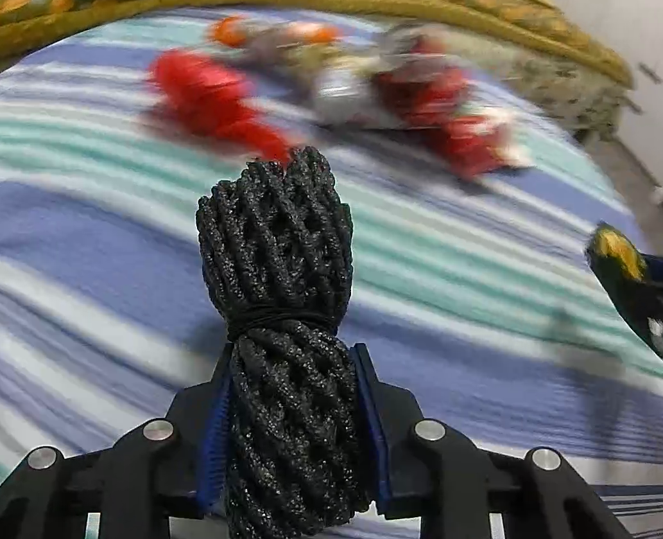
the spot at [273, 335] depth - 101 mm
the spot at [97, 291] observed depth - 158 mm
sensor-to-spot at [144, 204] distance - 194 mm
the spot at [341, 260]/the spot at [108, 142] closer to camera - the spot at [341, 260]
